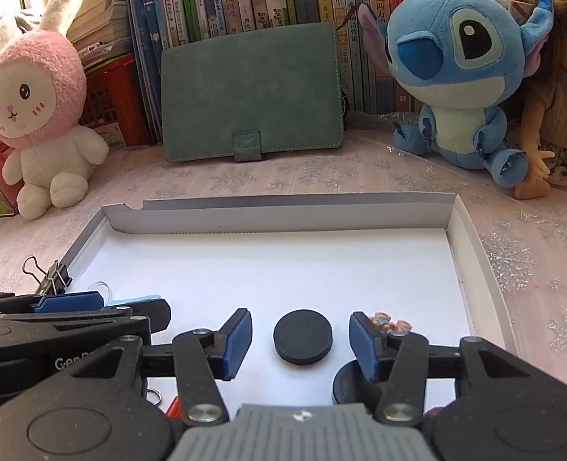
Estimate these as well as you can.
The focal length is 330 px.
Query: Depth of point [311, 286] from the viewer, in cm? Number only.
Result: 21.6
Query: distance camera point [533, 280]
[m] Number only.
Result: 0.189
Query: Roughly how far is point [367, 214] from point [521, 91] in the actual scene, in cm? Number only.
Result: 22.9
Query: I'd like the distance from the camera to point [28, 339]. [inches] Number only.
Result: 3.1
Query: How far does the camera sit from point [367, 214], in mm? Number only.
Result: 239
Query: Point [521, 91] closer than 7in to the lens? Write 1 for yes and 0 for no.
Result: 0
